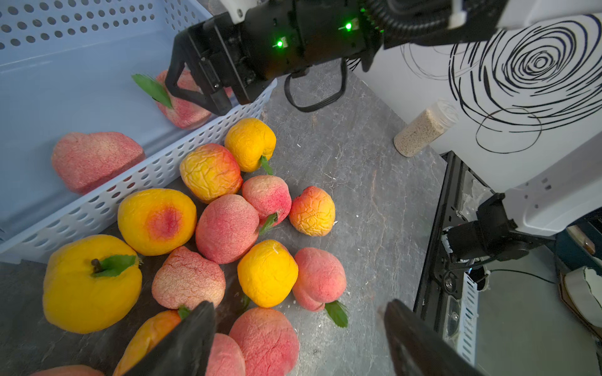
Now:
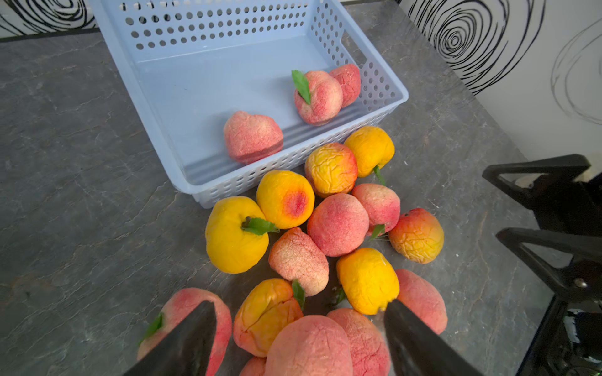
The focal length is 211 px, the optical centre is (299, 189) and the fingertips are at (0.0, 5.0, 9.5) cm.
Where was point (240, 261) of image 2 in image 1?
[97, 315]
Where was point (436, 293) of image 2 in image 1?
[331, 260]
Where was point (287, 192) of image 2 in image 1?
[150, 214]
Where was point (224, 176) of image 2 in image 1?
[47, 219]
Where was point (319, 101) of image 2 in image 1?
[180, 104]
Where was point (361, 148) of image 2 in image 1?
[239, 143]
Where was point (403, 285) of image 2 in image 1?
[302, 265]
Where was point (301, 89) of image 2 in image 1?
[154, 95]
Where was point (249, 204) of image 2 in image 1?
[102, 243]
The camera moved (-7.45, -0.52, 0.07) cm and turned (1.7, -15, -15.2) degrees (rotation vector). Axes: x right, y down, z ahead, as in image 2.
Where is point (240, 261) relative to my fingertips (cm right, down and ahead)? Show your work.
In image 1: (97, 315)
Lens distortion: small
Corrected for the turn = (97, 315) rotated by (-1.7, 15, 15.2) degrees = (161, 257)
Shift in x = 161 - 240 = -79 px
Pixels from centre = 161 - 299 = -138 px
Depth = (focal length × move right - pixels from centre × move ahead) / shift = (211 × (-7.45) - (-138) × 0.07) / (-79) = (-1571.95 - (-9.66)) / (-79) = -1562.29 / (-79) = 19.8 cm
Right of the camera ≈ -5.5 cm
Down from the camera ≈ 6.3 cm
From the fingertips = (right, down, depth) - fingertips = (-5.5, 6.3, 19.8) - (0.0, 5.0, 9.5) = (-5.5, 1.3, 10.3) cm
Would closing now pinch that exact spot? no
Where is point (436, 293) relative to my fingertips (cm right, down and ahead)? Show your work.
In image 1: (331, 260)
Lens distortion: small
Corrected for the turn = (331, 260) rotated by (-1.7, 15, 15.2) degrees = (368, 286)
Shift in x = 368 - 436 = -68 px
Pixels from centre = 368 - 299 = 69 px
Depth = (focal length × move right - pixels from centre × move ahead) / shift = (211 × (-7.45) - 69 × 0.07) / (-68) = (-1571.95 - 4.83) / (-68) = -1576.78 / (-68) = 23.2 cm
Right of the camera ≈ 15.1 cm
Down from the camera ≈ 10.7 cm
From the fingertips = (right, down, depth) - fingertips = (15.1, 10.7, 23.2) - (0.0, 5.0, 9.5) = (15.1, 5.7, 13.7) cm
Would closing now pinch that exact spot? no
